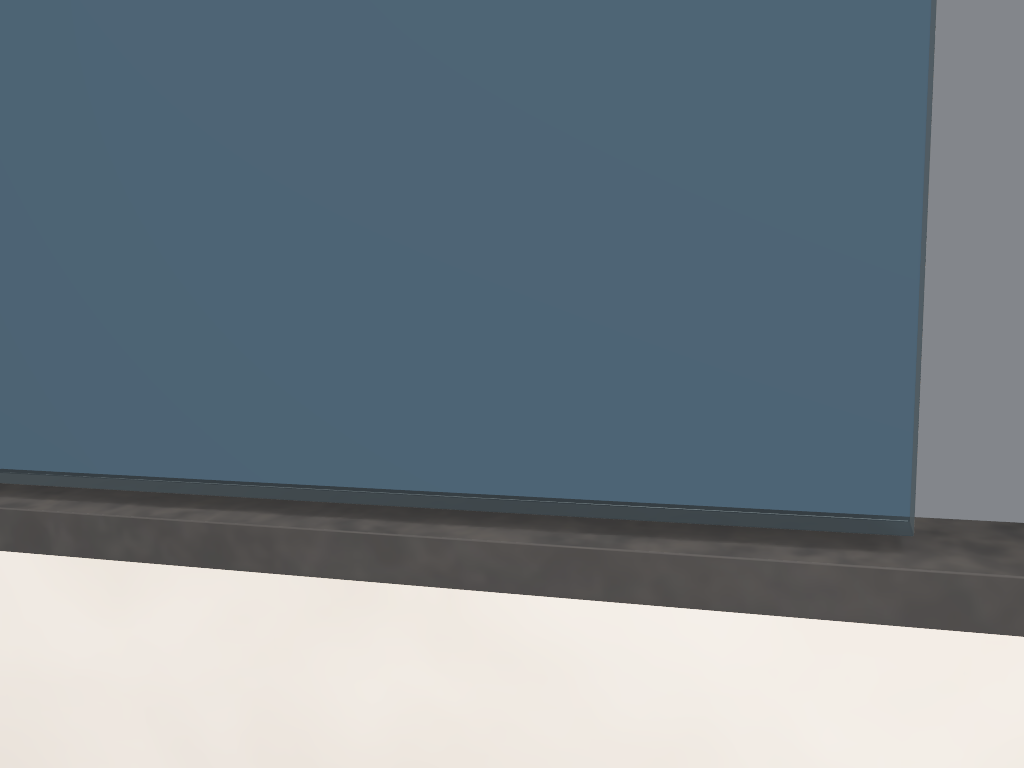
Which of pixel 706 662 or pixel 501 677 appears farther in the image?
pixel 501 677

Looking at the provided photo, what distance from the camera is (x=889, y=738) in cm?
86.9

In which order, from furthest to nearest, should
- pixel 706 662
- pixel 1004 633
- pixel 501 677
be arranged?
pixel 501 677, pixel 706 662, pixel 1004 633

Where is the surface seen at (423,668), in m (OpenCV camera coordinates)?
(-0.092, 0.295, 0.996)

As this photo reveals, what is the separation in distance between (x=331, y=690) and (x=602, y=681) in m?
0.30

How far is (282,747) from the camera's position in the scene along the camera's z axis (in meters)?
1.07

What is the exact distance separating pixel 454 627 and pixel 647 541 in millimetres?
218

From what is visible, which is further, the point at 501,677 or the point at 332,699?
the point at 332,699

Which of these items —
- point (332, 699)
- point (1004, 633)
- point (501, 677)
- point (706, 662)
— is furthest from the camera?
point (332, 699)

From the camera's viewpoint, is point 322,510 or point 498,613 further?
point 322,510

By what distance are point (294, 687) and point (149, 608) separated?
0.630 ft

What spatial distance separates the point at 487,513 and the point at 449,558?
0.08 metres

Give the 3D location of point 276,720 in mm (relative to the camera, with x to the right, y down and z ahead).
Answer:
(-261, 373, 1065)

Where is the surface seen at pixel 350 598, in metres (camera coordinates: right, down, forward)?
(-0.169, 0.224, 1.004)

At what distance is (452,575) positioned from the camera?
37.95 inches

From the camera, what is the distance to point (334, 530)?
39.13 inches

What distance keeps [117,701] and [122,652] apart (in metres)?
0.07

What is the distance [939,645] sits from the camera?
0.84m

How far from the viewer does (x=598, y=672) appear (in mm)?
939

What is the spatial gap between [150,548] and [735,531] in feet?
2.08

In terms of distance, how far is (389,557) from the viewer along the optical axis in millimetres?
981

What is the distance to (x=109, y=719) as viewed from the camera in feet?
3.73

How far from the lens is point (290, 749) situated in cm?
106.8
